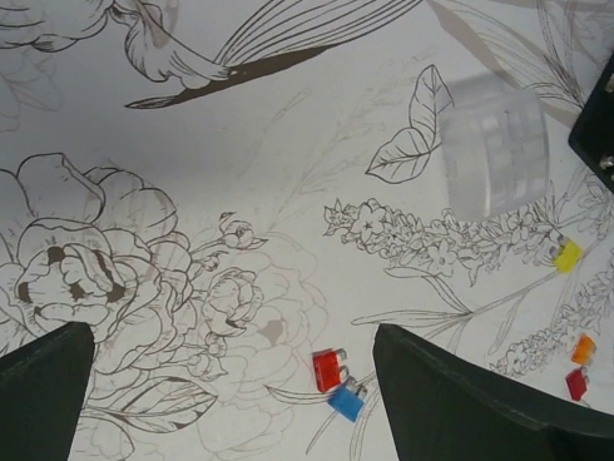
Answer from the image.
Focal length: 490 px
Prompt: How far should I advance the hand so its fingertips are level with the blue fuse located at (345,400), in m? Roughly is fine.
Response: Something like 0.03 metres.

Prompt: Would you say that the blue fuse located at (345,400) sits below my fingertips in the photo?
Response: Yes.

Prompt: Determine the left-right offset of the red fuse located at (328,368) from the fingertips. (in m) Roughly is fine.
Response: About 0.05 metres to the right.

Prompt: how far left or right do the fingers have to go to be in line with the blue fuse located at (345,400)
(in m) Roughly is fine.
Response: 0.06 metres to the right, approximately.

